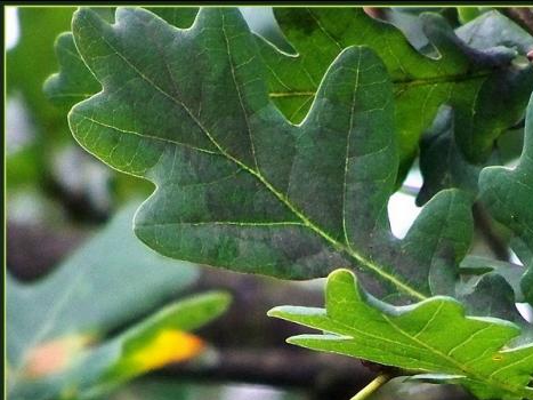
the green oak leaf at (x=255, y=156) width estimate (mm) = 36
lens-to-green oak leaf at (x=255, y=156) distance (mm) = 275
